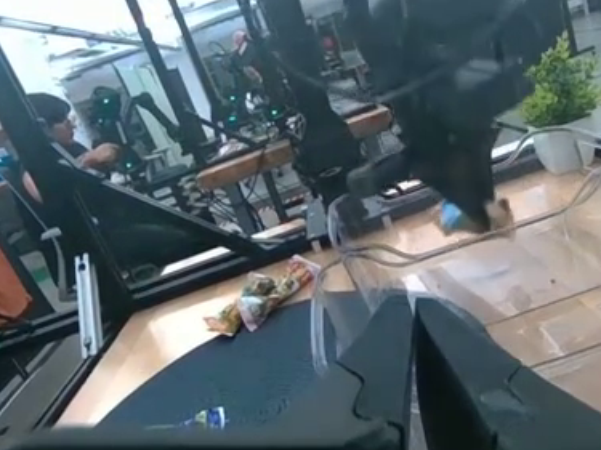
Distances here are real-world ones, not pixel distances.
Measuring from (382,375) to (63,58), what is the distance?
12.341ft

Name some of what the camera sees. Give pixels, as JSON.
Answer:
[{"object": "person", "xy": [56, 127]}]

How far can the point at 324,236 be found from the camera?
0.755 meters

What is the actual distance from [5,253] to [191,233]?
3.124 m

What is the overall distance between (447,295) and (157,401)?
11.81 inches

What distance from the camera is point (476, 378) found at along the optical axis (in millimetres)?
66

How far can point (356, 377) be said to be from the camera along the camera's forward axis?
69mm

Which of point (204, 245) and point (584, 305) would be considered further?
point (204, 245)

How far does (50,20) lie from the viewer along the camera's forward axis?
3371 millimetres

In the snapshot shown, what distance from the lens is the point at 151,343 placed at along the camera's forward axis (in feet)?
2.201

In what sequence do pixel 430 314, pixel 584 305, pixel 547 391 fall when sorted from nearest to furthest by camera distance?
pixel 547 391, pixel 430 314, pixel 584 305

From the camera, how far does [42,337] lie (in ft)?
2.684

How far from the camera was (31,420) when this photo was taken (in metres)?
0.586

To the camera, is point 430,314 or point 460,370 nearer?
point 460,370

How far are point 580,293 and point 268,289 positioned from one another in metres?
0.367

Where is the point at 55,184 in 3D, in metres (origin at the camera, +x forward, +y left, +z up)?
(0.757, 0.331, 0.054)

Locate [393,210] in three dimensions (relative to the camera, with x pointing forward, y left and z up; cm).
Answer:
(76.5, -14.0, 2.1)

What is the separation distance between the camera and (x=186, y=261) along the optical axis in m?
0.863
